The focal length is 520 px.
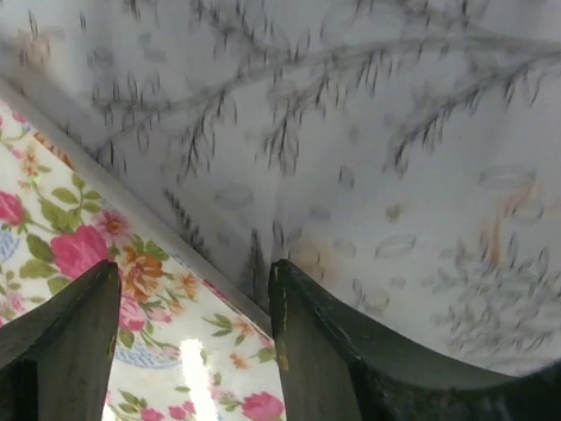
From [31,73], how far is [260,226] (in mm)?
75

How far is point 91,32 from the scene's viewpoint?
0.404 ft

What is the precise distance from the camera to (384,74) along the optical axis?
0.397ft

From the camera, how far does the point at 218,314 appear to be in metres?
0.158

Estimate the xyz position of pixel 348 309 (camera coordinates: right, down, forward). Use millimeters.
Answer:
(13, 20, 107)

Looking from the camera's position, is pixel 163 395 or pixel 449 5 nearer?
pixel 449 5

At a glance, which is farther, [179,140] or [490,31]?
[179,140]

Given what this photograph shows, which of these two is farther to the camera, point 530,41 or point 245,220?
point 245,220

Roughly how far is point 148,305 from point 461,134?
101mm

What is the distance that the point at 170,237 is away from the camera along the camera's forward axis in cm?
14.9

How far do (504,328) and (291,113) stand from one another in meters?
0.084

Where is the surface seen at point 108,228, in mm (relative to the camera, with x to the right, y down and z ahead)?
(-51, 5, 148)

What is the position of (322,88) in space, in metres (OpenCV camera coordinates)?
(0.009, -0.029, 0.124)

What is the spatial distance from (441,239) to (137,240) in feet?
0.274

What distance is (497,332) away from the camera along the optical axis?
153 millimetres

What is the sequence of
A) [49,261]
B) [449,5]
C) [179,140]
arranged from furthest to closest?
[49,261]
[179,140]
[449,5]

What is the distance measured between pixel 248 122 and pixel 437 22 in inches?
1.86

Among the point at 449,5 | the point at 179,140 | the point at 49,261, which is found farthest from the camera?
the point at 49,261

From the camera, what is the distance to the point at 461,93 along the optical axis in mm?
122

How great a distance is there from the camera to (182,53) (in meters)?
0.123

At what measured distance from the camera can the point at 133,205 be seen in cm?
14.5

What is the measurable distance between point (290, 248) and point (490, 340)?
62mm

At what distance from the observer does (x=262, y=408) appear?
17.2 centimetres
